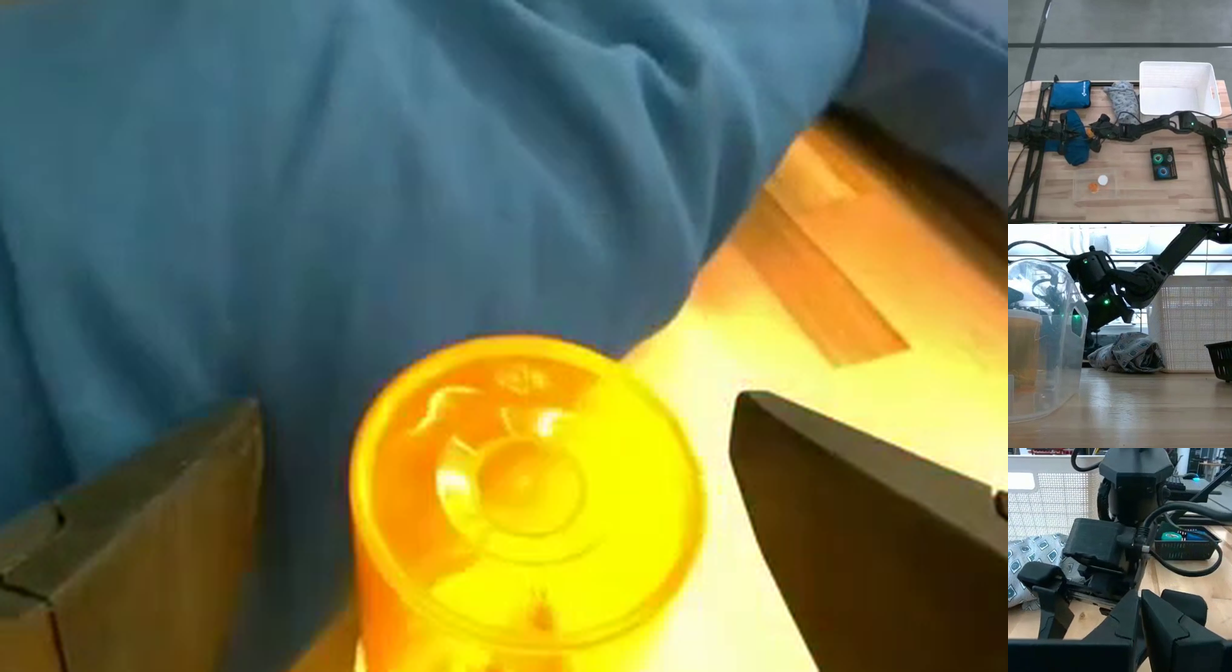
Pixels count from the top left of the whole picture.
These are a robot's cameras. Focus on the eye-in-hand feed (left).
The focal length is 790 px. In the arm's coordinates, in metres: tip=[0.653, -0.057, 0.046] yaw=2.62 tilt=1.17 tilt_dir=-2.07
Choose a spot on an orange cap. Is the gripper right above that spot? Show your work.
Orange cap: at (525, 481)
Where the gripper would land: (519, 445)
Gap right in the picture ≈ -0.001 m
Gap up in the picture ≈ -0.013 m
Picture right, in the arm's axes = (cos(yaw), sin(yaw)) = (cos(2.62), sin(2.62)) = (-0.867, 0.498)
Picture up, in the arm's axes = (-sin(yaw), cos(yaw)) = (-0.498, -0.867)
Move = gap right × picture right + gap up × picture up = -0.001 × (-0.867, 0.498) + (-0.013) × (-0.498, -0.867) = (0.007, 0.011) m
New position = tip + move = (0.653, -0.057) + (0.007, 0.011) = (0.660, -0.046) m
Distance to move = √(0.007² + 0.011²) = 0.013 m
Lined up (within 0.02 m)? 0.013 < 0.02, so yes
